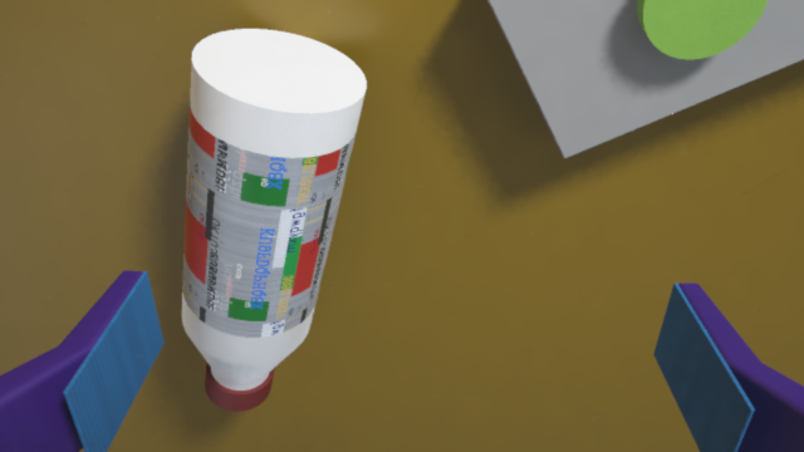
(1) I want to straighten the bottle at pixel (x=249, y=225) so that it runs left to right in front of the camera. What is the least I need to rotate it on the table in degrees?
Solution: 76°
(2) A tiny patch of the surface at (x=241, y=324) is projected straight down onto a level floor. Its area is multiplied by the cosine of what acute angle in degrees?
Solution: 5°
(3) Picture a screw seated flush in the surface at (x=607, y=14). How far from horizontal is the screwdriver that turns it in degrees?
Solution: 90°
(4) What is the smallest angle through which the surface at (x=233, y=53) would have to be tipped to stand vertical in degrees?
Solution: 0°
